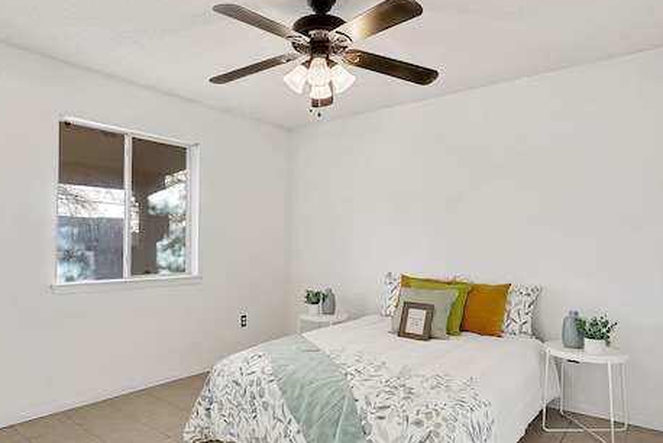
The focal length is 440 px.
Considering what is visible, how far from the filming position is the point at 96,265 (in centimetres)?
324

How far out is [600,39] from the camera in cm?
296

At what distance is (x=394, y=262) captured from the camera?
4127 millimetres

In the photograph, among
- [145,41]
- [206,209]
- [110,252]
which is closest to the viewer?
[145,41]

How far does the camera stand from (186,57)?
296 centimetres

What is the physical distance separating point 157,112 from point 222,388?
238 centimetres

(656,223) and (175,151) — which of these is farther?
(175,151)

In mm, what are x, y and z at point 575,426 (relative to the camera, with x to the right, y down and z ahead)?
(1586, 1353, 3031)

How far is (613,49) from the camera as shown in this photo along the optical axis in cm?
312

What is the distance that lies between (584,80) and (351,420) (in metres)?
2.86

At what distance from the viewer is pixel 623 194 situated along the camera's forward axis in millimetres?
3198

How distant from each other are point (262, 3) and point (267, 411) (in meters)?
2.12

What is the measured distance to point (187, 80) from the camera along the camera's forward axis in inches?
133

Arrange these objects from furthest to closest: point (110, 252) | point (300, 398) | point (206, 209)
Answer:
point (206, 209), point (110, 252), point (300, 398)

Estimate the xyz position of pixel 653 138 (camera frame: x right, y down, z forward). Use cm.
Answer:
(205, -53, 313)

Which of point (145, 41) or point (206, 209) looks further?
point (206, 209)

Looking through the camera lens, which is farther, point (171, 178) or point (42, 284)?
point (171, 178)

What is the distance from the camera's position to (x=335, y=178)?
458cm

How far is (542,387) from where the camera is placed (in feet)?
9.44

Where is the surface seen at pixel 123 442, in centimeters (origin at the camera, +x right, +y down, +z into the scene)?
(-125, 133, 247)

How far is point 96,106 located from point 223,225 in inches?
59.2

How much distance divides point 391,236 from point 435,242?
1.38 feet

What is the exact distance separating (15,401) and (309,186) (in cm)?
320
